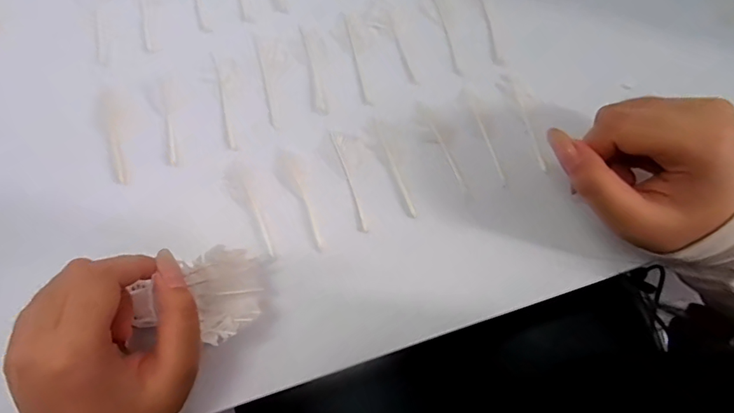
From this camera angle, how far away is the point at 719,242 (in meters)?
0.255

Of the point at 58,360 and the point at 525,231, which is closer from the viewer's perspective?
the point at 58,360

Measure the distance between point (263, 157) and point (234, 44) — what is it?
0.086 m

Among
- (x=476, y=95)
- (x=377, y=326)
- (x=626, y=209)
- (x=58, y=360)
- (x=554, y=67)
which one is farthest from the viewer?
(x=554, y=67)

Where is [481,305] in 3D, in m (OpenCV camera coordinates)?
(0.070, 0.061, 0.292)

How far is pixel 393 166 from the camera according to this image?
1.005 ft

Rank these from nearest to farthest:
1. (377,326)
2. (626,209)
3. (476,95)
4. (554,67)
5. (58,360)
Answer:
(58,360), (626,209), (377,326), (476,95), (554,67)

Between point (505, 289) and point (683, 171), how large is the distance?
0.111m

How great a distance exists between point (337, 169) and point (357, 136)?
26 millimetres

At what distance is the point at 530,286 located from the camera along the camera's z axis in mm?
296

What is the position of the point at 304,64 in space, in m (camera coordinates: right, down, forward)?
(-0.043, -0.097, 0.323)

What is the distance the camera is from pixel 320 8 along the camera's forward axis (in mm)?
335

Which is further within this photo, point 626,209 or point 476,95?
point 476,95

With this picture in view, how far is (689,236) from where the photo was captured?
0.251 metres

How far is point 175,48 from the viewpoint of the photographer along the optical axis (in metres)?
0.322

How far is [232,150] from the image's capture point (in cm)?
30.6

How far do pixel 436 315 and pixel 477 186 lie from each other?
8.6cm

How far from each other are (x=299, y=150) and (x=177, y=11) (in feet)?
0.447

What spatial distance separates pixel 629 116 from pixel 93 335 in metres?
0.275

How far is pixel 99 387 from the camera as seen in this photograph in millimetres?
205

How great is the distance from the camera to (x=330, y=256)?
29.3 centimetres

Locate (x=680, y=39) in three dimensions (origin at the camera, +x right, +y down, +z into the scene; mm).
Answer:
(246, -131, 391)

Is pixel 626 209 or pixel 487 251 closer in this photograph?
pixel 626 209
